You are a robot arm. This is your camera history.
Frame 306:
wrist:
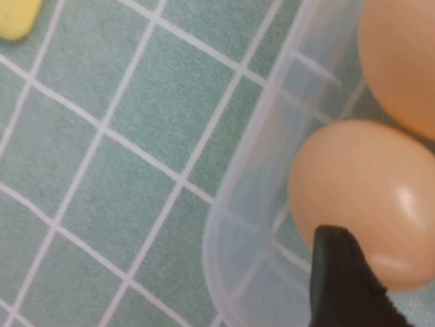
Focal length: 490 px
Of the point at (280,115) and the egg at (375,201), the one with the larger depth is the point at (280,115).
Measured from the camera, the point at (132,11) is 18 cm away.
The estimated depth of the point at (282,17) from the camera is 16 cm.
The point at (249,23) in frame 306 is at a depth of 17 cm.
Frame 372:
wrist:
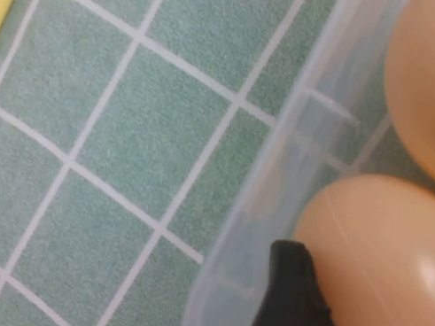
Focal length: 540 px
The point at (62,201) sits 18 cm from the camera.
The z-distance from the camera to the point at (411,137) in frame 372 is 11 cm.
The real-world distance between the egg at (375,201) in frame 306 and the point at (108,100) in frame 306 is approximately 11 cm.
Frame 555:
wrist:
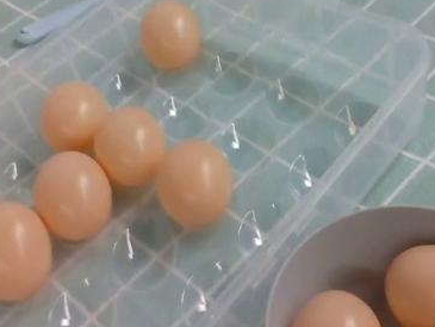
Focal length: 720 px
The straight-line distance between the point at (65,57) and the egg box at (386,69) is 22 cm.
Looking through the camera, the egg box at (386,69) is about 44 cm away.
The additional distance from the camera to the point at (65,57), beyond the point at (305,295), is 18 cm.
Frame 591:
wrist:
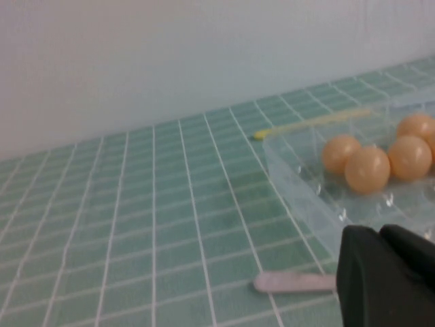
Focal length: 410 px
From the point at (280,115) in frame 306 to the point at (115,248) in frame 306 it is 8 cm.
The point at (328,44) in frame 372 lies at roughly 15 cm from the camera.
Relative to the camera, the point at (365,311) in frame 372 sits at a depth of 10 cm.
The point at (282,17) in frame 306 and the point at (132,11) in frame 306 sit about 6 cm from each other.
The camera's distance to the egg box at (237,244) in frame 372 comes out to 16 cm.
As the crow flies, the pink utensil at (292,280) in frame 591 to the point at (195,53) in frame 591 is 51 cm.
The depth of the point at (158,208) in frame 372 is 16 cm.
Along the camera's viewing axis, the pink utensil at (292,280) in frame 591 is 34 cm out.
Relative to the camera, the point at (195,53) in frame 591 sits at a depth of 74 cm.
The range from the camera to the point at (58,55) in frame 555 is 51 cm.
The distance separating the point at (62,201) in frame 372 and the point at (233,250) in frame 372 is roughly 6 cm.
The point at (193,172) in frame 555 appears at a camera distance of 39 cm.
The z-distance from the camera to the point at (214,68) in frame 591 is 75 cm.
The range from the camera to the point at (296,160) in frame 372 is 15 cm.
